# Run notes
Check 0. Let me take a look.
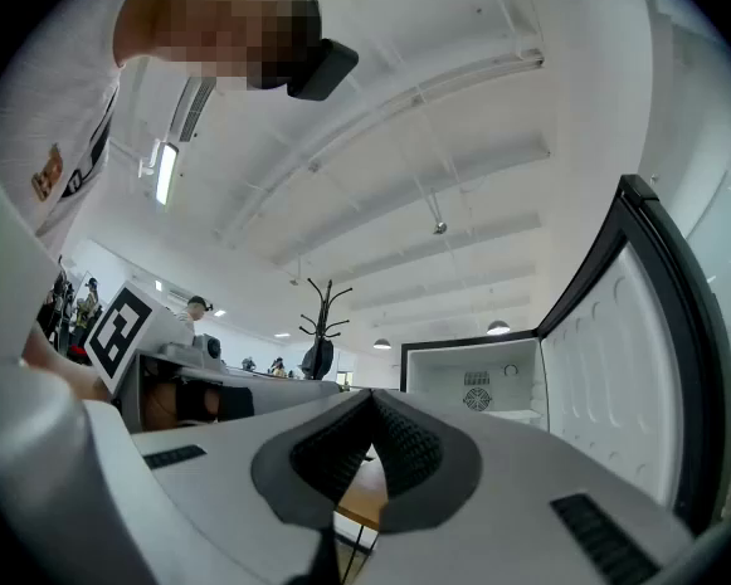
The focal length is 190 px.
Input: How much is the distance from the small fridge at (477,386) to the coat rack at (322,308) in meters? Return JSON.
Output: {"estimate_m": 1.22}
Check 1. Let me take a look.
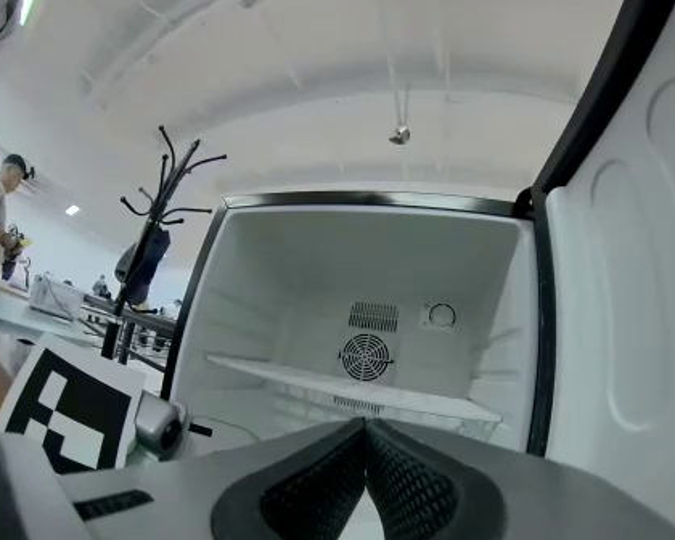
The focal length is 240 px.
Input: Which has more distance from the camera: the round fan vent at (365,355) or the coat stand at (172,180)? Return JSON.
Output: {"estimate": "coat stand"}
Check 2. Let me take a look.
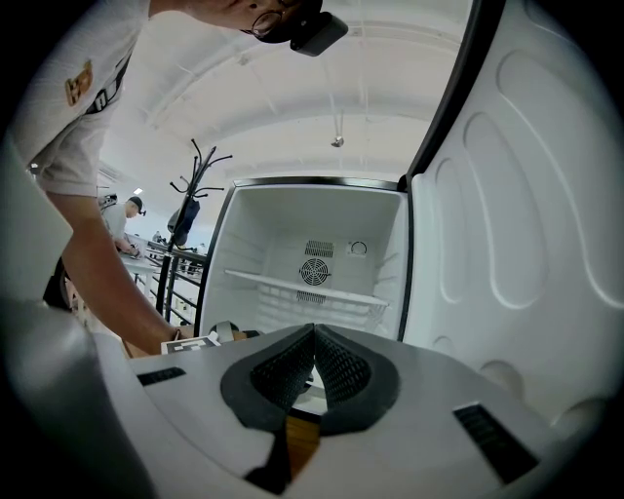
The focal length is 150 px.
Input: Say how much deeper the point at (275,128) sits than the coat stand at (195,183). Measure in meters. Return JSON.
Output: {"estimate_m": 1.67}
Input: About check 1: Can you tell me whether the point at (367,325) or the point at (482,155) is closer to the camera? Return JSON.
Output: {"estimate": "point at (367,325)"}
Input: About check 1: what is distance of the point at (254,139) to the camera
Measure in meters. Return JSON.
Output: {"estimate_m": 3.51}
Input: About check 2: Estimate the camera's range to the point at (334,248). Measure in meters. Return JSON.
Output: {"estimate_m": 0.47}
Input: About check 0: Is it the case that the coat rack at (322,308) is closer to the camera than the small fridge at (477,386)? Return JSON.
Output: {"estimate": false}
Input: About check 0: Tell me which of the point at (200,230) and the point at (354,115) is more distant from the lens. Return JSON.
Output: {"estimate": "point at (200,230)"}
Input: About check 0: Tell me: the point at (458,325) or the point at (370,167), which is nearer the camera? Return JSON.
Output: {"estimate": "point at (370,167)"}
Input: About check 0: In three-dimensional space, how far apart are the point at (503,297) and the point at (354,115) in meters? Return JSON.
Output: {"estimate_m": 5.85}
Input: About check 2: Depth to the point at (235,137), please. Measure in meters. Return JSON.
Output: {"estimate_m": 2.84}
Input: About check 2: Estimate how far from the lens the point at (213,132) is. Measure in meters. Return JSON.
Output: {"estimate_m": 2.65}
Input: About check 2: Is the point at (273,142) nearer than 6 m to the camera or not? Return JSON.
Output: {"estimate": true}
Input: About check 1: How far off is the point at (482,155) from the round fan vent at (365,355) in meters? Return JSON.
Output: {"estimate_m": 3.55}
